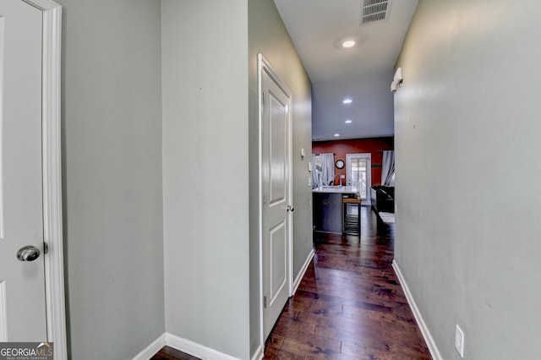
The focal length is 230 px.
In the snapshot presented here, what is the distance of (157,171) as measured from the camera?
1.60 m

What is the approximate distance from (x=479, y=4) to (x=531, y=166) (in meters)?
0.80

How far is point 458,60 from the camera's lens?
123cm

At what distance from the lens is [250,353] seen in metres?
1.43

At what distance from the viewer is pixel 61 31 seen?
1.06 meters

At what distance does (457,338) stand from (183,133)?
2.04 meters

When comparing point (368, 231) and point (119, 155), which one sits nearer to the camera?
point (119, 155)

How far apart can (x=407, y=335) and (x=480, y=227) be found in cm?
122

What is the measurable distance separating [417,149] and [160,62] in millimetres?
2218

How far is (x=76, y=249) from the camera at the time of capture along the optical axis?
1.14 meters

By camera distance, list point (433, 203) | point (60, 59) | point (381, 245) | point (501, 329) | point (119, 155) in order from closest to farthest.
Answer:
point (501, 329) → point (60, 59) → point (119, 155) → point (433, 203) → point (381, 245)

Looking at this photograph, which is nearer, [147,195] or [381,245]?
[147,195]

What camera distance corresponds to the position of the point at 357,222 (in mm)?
5695

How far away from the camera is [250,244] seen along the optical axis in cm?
144

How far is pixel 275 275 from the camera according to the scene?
1.89m

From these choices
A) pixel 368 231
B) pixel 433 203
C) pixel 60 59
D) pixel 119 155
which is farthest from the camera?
pixel 368 231

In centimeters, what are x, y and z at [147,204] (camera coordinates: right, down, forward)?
(-83, 17, 152)

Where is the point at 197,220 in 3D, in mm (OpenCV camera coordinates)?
(-501, 275, 1551)

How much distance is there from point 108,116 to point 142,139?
237 millimetres

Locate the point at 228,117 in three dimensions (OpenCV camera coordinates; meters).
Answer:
(-0.27, -0.40, 1.44)

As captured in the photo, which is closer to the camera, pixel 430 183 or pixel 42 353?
pixel 42 353

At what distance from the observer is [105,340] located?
126cm

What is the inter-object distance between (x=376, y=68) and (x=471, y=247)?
279 cm
